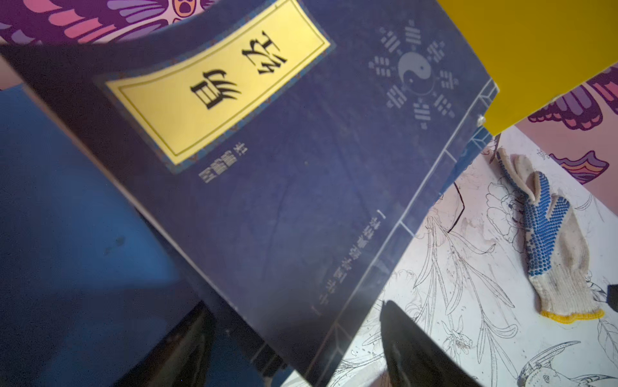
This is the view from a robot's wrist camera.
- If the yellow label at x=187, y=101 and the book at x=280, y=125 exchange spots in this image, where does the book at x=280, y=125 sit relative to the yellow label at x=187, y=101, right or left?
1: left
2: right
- 1
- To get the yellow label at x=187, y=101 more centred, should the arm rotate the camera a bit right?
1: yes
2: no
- 2
